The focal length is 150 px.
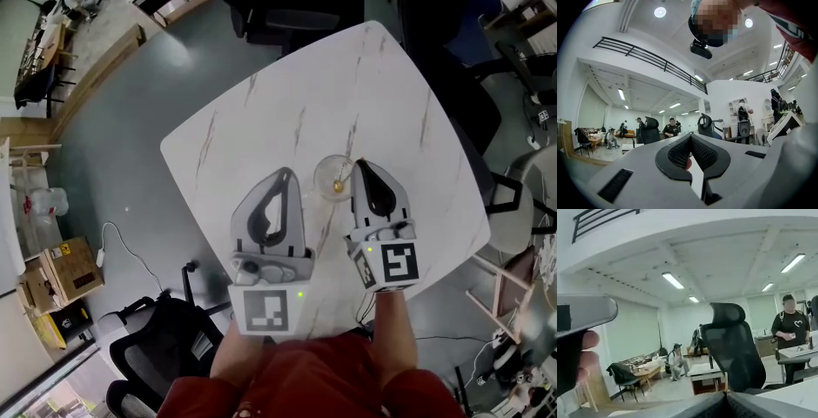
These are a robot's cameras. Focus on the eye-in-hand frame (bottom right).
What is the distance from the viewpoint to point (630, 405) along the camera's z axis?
2506 mm

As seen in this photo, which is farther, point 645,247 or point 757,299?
point 757,299

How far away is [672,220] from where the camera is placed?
1806mm

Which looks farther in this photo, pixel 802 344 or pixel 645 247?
pixel 645 247

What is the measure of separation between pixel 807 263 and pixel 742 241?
248.6cm

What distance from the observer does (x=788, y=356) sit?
1.350 metres

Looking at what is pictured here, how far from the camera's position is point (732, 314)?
0.988 metres

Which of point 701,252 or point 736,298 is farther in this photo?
point 736,298

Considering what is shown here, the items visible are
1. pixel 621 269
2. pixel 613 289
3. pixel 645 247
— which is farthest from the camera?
pixel 613 289

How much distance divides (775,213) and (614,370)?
12.356 feet

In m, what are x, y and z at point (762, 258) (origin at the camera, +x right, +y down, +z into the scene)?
(1.606, -1.261, 2.898)

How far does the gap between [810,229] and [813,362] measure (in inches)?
98.20

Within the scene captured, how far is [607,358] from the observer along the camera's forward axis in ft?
10.378

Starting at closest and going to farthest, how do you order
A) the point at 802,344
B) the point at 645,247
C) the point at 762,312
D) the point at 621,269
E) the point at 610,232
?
the point at 802,344 < the point at 610,232 < the point at 645,247 < the point at 621,269 < the point at 762,312

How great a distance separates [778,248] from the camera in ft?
8.751

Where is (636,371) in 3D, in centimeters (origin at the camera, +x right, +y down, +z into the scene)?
(-129.1, 137.0, 351.4)

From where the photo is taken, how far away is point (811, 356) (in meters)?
1.241

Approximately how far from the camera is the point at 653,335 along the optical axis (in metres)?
5.620

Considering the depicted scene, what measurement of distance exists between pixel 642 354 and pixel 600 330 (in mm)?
1841

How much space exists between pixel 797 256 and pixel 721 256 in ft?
5.476

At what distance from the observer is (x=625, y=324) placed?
411.0 centimetres

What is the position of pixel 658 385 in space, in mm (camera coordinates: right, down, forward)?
(-750, 1711, 3403)

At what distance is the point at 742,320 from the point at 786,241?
2.535 meters
